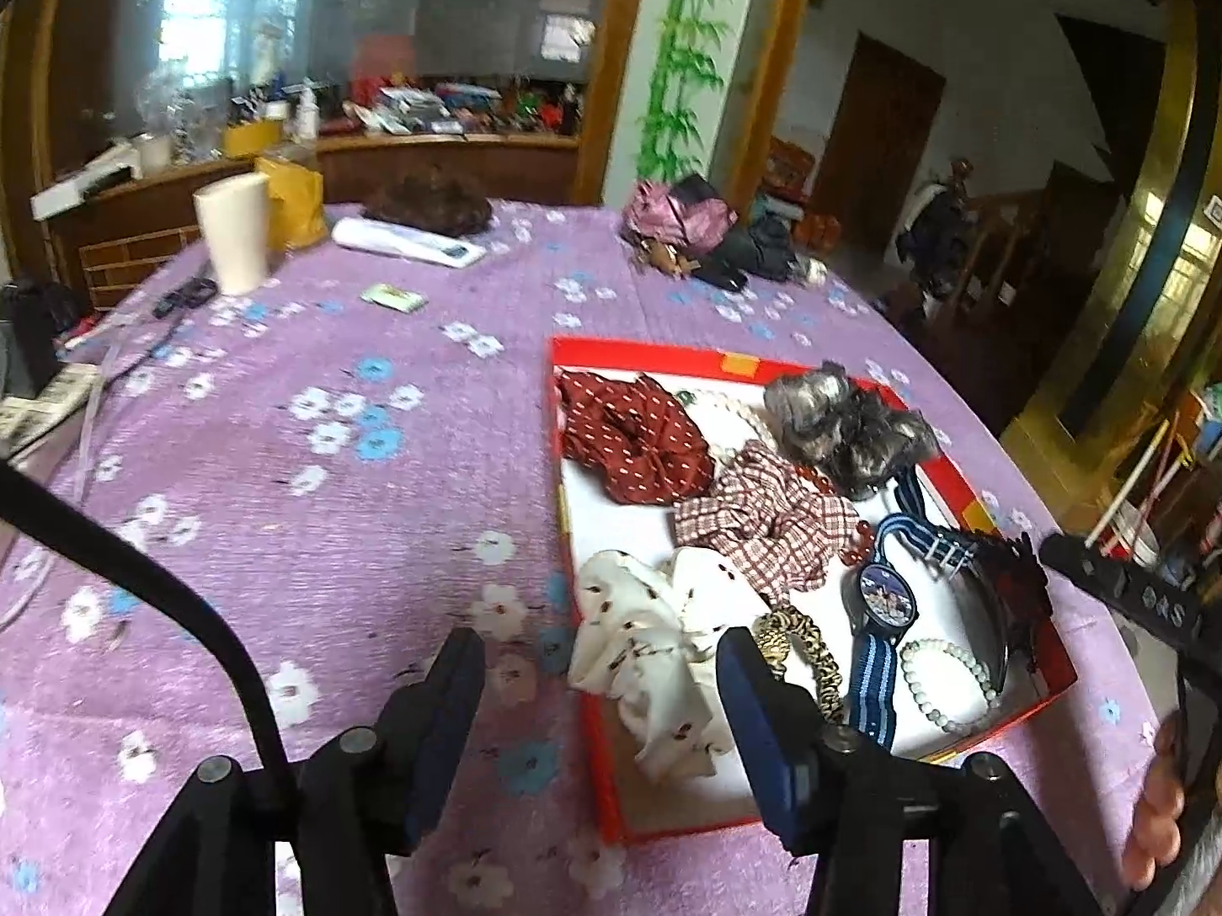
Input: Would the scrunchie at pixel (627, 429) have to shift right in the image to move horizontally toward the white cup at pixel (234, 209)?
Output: no
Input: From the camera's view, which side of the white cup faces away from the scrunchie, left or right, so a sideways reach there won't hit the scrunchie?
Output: left
